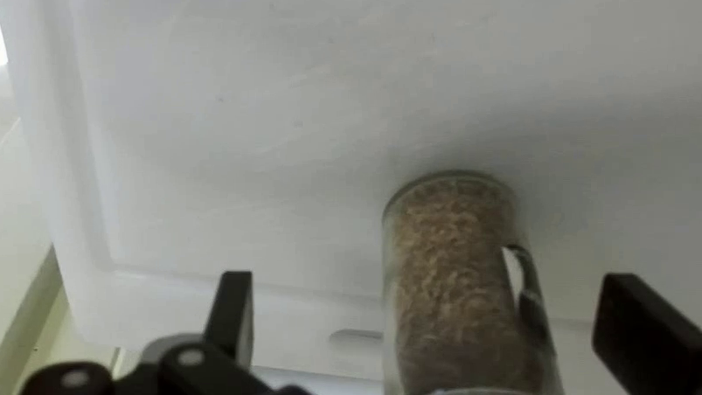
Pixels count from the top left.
<question>So how far away from us is point (349, 360) in this picture?
Options: 130 mm | 268 mm</question>
<answer>268 mm</answer>
<question>For this image, is the bottle at (455, 287) less than 100 mm away from the camera?
Options: No | Yes</question>
<answer>No</answer>
<question>Estimate the extra distance from the camera to point (515, 164) compared with point (396, 371).
Options: 44 mm | 152 mm | 284 mm | 81 mm</question>
<answer>44 mm</answer>
<question>How far do you reckon point (284, 71) is from the bottle at (455, 287)?
Options: 49 mm | 74 mm</question>
<answer>74 mm</answer>
<question>Is point (284, 71) set back farther from the camera than point (405, 373)?
Options: Yes | No</question>
<answer>Yes</answer>
<question>Quick one: depth of point (408, 377)?
Options: 104 mm | 73 mm | 210 mm | 148 mm</question>
<answer>148 mm</answer>
<question>What is the depth value of point (196, 24)?
Options: 86 mm | 23 mm | 168 mm | 44 mm</question>
<answer>168 mm</answer>
